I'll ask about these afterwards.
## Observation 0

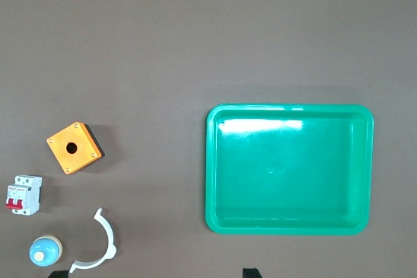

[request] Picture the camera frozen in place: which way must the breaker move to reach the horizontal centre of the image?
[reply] right
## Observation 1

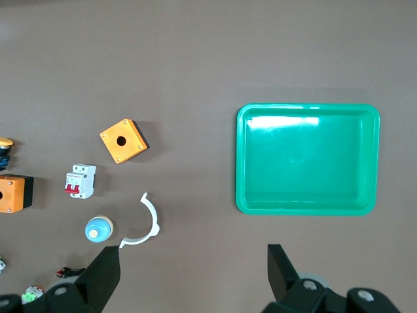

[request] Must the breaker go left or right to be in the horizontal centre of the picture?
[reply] right
